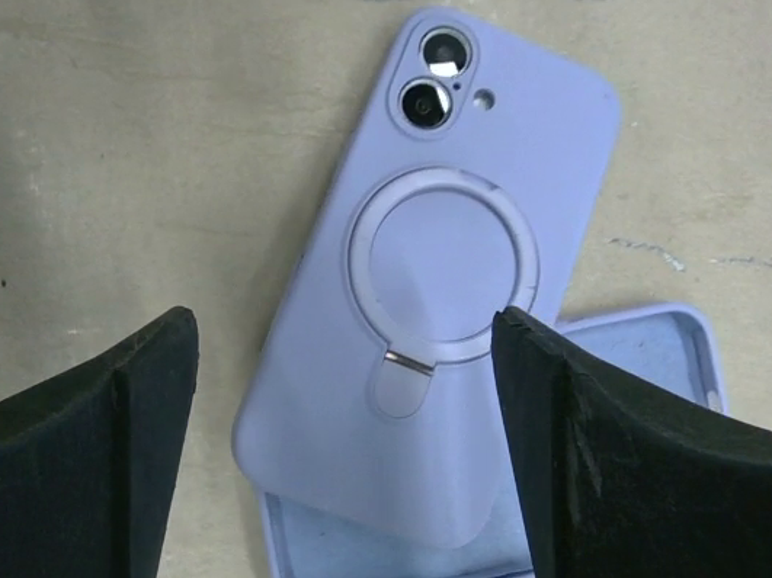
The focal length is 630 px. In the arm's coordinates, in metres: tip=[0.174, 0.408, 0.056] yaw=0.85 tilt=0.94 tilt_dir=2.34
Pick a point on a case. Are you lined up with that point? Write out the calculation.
Case: at (329, 555)
Spot straight below the gripper: (336, 313)
Error right in the image ≈ 0.000 m
Error up in the image ≈ -0.076 m
Image right, in the arm's axes = (cos(yaw), sin(yaw)) = (cos(0.85), sin(0.85)) = (0.660, 0.751)
Image up, in the arm's axes = (-sin(yaw), cos(yaw)) = (-0.751, 0.660)
Move = error right · image right + error up · image up = 0.000 · (0.660, 0.751) + (-0.076) · (-0.751, 0.660) = (0.057, -0.050) m
Goal = tip + move = (0.174, 0.408) + (0.057, -0.050) = (0.231, 0.358) m
Distance to move = √(0.057² + (-0.050)²) = 0.076 m
Lined up (within 0.02 m)? 0.076 ≥ 0.02, so no
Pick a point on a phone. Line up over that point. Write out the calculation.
Phone: at (461, 196)
Spot straight below the gripper: (336, 313)
Error right in the image ≈ 0.037 m
Error up in the image ≈ 0.034 m
Image right, in the arm's axes = (cos(yaw), sin(yaw)) = (cos(0.85), sin(0.85)) = (0.660, 0.751)
Image up, in the arm's axes = (-sin(yaw), cos(yaw)) = (-0.751, 0.660)
Move = error right · image right + error up · image up = 0.037 · (0.660, 0.751) + 0.034 · (-0.751, 0.660) = (-0.001, 0.050) m
Goal = tip + move = (0.174, 0.408) + (-0.001, 0.050) = (0.173, 0.458) m
Distance to move = √((-0.001)² + 0.050²) = 0.050 m
Lined up before the move (within 0.02 m)? 0.050 ≥ 0.02, so no
